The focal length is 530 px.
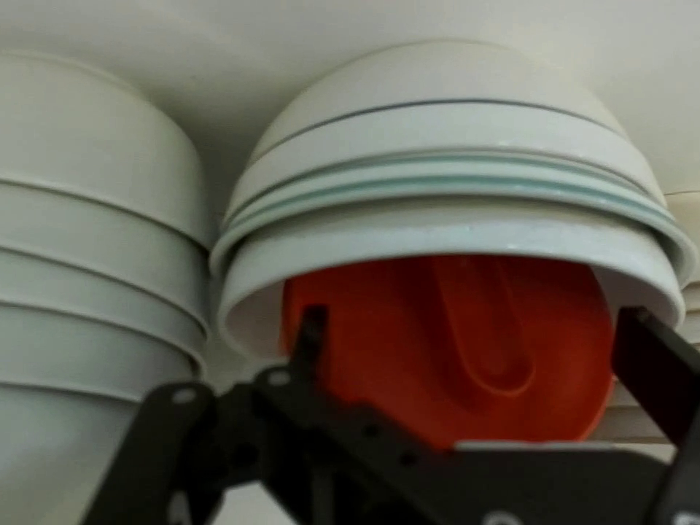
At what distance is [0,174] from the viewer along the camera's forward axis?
163 millimetres

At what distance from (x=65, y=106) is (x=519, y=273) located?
0.166 meters

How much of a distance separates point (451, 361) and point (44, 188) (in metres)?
0.136

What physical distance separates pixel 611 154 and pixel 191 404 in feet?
0.441

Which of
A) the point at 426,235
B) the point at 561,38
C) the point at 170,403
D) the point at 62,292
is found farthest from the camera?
the point at 561,38

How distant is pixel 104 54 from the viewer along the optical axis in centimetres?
20.4

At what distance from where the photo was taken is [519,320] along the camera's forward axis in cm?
17.3

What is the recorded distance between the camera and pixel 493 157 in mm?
145

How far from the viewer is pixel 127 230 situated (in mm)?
182

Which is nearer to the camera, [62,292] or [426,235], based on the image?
[426,235]

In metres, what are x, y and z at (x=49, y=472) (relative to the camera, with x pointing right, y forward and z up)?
(-0.080, 0.147, -0.056)

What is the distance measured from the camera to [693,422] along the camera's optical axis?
9.0 centimetres

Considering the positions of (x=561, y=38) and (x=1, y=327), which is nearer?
(x=1, y=327)

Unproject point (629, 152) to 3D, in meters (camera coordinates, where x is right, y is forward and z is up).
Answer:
(0.089, 0.166, 0.035)

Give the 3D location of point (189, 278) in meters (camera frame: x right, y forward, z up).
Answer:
(-0.060, 0.203, -0.006)

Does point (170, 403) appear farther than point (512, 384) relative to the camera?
No

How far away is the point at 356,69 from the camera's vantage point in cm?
18.9

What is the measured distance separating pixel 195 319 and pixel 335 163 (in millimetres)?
89

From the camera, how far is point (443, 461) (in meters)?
0.083

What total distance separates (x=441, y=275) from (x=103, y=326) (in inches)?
4.18

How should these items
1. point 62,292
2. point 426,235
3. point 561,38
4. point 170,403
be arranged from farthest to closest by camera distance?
point 561,38 > point 62,292 > point 426,235 > point 170,403

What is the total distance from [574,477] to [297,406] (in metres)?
0.051

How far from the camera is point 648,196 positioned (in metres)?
0.159
